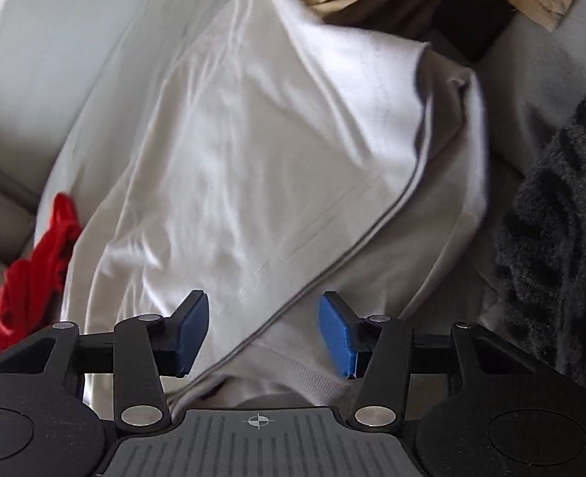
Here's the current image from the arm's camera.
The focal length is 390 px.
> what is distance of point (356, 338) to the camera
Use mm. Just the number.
99
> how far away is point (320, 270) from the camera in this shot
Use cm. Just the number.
16.2
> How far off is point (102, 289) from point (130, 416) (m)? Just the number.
0.291
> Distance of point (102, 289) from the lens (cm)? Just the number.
31.5
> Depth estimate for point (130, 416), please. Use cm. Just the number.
5.8
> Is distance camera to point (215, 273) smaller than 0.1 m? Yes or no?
no
